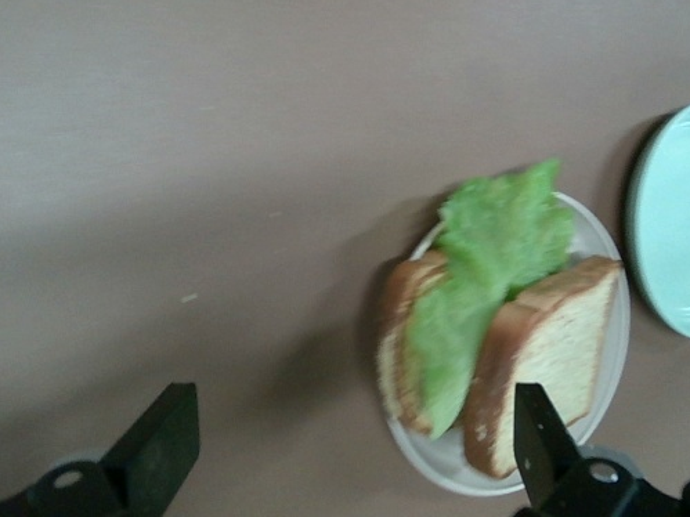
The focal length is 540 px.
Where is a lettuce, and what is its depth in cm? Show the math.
Position in the image: (505, 237)
Edge pixels: (416, 357), (557, 160)
Apparent size = √((557 - 416)² + (357 - 160)²) = 242 px
Physical size ≈ 14.5 cm
Depth = focal length · physical size / apparent size = 540 · 14.5 / 242 = 32.4 cm
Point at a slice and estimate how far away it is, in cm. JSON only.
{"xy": [545, 336], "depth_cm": 29.9}
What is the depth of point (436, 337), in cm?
28.8
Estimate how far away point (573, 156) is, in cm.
40.2
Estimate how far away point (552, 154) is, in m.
0.393
